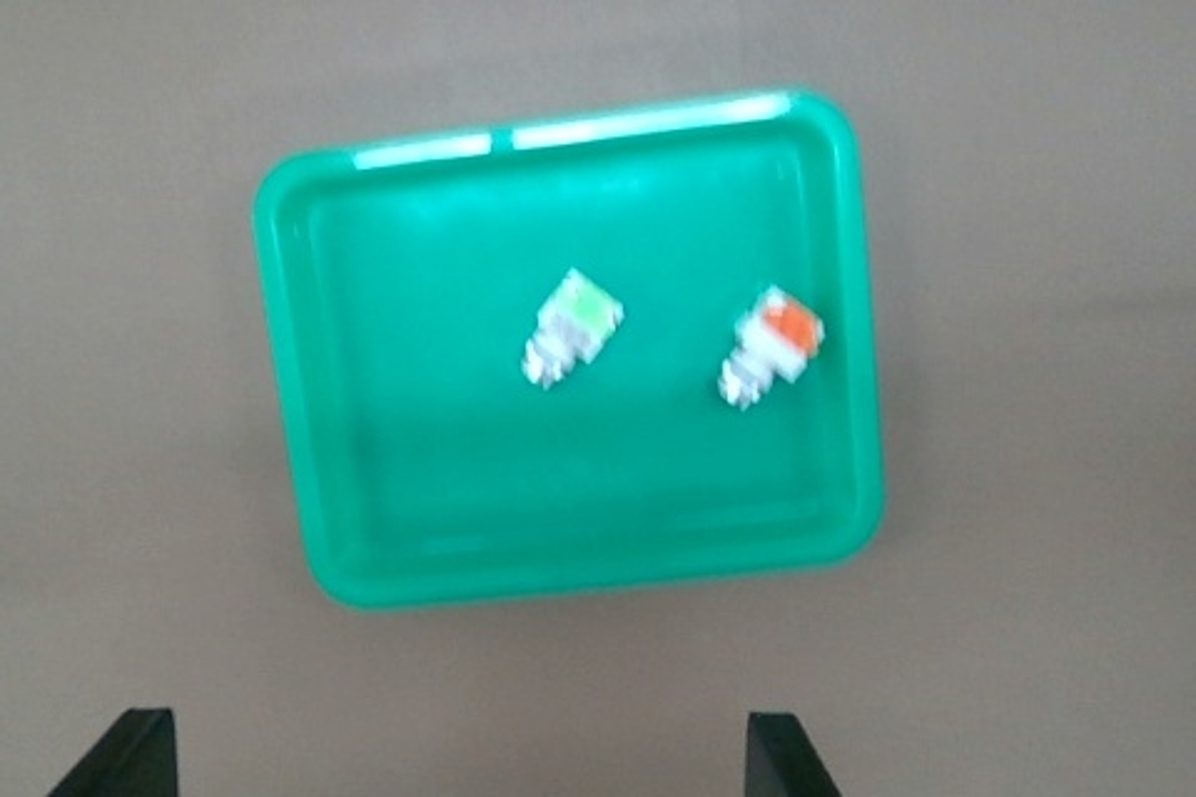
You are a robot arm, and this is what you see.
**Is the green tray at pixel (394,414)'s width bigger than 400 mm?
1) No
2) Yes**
1

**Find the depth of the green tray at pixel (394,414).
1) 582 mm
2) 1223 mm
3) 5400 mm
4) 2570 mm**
1

